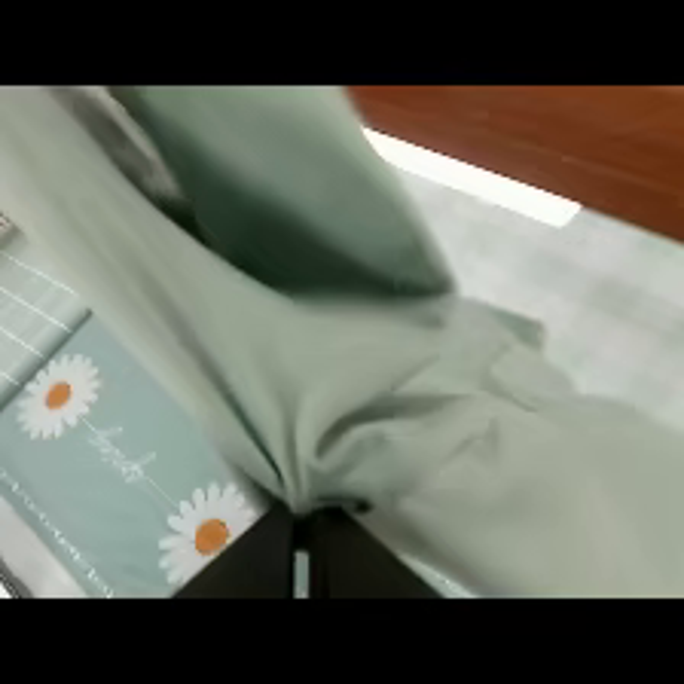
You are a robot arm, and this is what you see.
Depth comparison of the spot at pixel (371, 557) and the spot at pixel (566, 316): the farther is the spot at pixel (566, 316).
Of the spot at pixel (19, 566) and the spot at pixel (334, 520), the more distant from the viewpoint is the spot at pixel (19, 566).
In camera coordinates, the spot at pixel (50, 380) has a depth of 89.0 cm.
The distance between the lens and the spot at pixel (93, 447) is 81.8 cm.
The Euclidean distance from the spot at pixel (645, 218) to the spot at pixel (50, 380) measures 70.4 cm.
